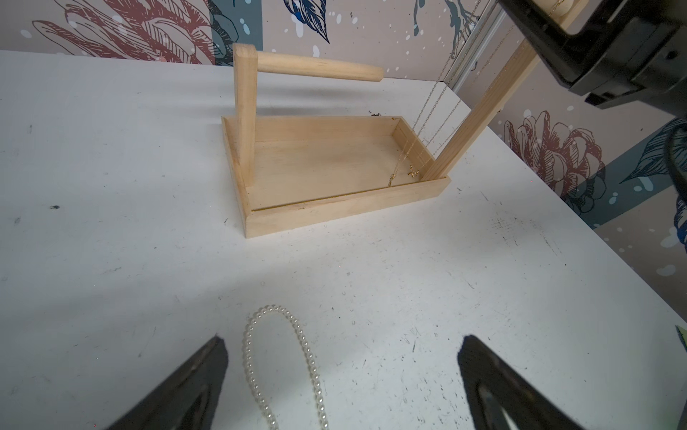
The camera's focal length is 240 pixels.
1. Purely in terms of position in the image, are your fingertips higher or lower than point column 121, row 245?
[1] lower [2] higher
1
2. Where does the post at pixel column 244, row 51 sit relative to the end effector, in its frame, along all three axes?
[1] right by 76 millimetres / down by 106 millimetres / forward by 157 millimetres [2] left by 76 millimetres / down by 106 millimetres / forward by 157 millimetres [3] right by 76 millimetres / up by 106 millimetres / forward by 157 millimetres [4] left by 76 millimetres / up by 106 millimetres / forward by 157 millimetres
4
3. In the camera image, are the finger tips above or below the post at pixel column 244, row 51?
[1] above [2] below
2
